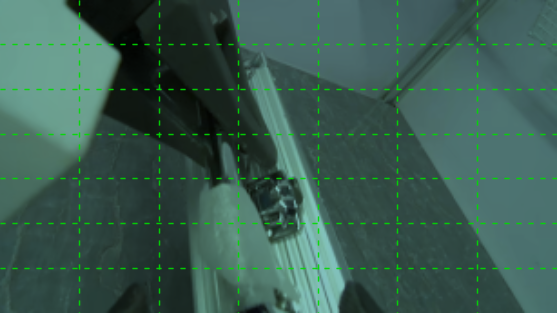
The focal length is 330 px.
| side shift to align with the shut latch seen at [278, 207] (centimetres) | 1.4 right |
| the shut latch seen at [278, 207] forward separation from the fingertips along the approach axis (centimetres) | 4.3 |
